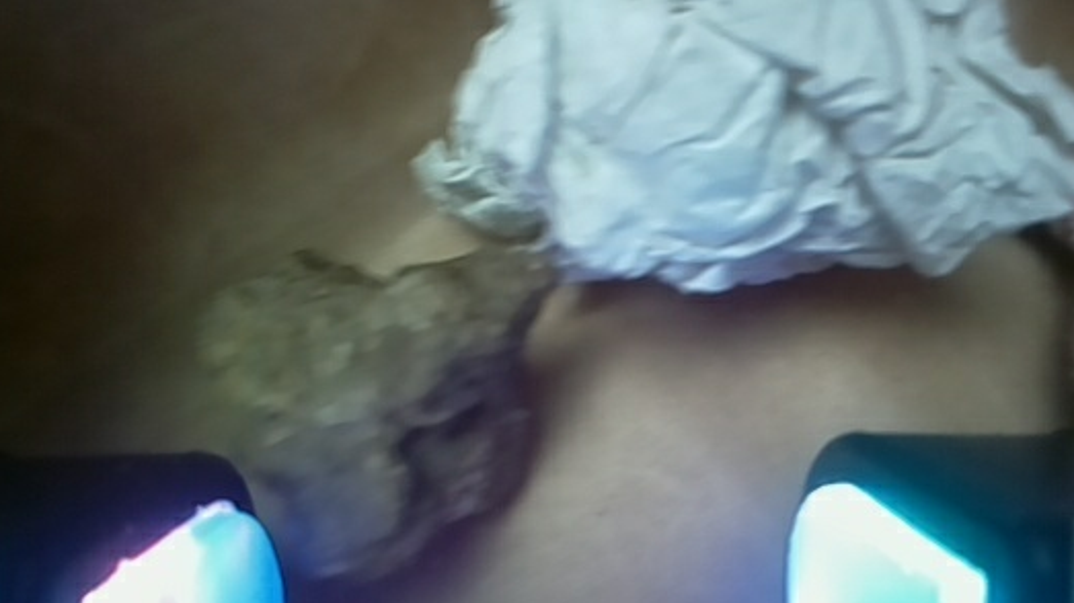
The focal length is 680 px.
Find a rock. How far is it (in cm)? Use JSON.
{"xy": [380, 400], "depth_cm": 5.9}
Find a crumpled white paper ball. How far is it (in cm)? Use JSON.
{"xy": [764, 48], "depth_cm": 4.9}
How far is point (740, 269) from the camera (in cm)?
6.0
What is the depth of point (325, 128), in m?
0.091
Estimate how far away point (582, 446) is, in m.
0.078
